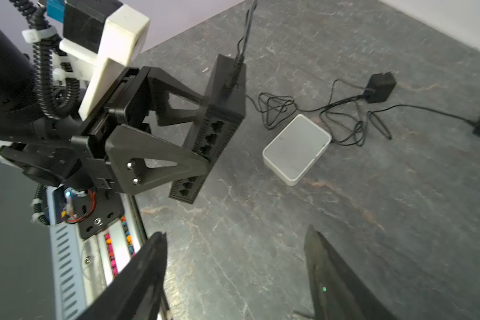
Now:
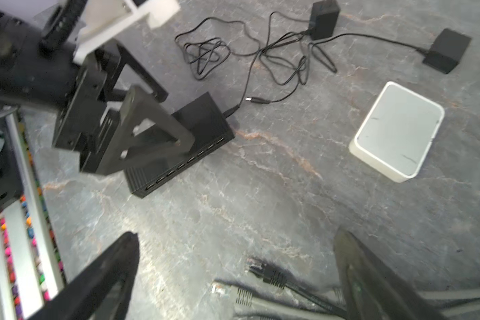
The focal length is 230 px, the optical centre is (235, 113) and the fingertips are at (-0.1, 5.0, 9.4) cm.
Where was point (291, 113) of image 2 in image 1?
[352, 167]
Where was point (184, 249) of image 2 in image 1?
[264, 280]
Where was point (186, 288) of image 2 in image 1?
[268, 315]
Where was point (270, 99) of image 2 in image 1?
[333, 153]
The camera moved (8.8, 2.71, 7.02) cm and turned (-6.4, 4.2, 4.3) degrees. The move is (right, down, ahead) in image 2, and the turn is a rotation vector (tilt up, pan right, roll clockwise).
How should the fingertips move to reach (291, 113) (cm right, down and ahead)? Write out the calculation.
Match in image 1: (352, 167)
Lens distortion: small
Corrected for the turn = (352, 167) rotated by (6.4, -4.2, -4.3) degrees = (332, 131)
Shift in x = 332 − 291 = 41 px
Pixels from centre = 332 − 235 = 97 px
Depth = (focal length × move right − pixels from centre × move ahead) ÷ shift = (230 × 8.8 − 97 × 7.02) ÷ 41 = (2024 − 680.94) ÷ 41 = 1343.06 ÷ 41 = 32.8 cm
Right of the camera = (x − centre x) × depth ÷ focal length = (291 − 235) × 32.8 ÷ 230 = 8.0 cm
Down from the camera = (y − centre y) × depth ÷ focal length = (113 − 113) × 32.8 ÷ 230 = 0.0 cm
From the fingertips = (right, down, depth) − fingertips = (8.0, 0.0, 32.8) − (-0.1, 5.0, 9.4) = (8.1, -5.0, 23.4) cm
Would closing now pinch that exact spot? no
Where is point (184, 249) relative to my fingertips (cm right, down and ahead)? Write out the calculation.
Match in image 1: (264, 280)
Lens distortion: small
Corrected for the turn = (264, 280) rotated by (6.4, -4.2, -4.3) degrees = (256, 241)
Shift in x = 256 − 184 = 72 px
Pixels from centre = 256 − 235 = 21 px
Depth = (focal length × move right − pixels from centre × move ahead) ÷ shift = (230 × 8.8 − 21 × 7.02) ÷ 72 = (2024 − 147.42) ÷ 72 = 1876.58 ÷ 72 = 26.1 cm
Right of the camera ≈ -5.9 cm
Down from the camera ≈ 14.5 cm
From the fingertips = (right, down, depth) − fingertips = (-5.9, 14.5, 26.1) − (-0.1, 5.0, 9.4) = (-5.8, 9.5, 16.7) cm
Would closing now pinch that exact spot? no
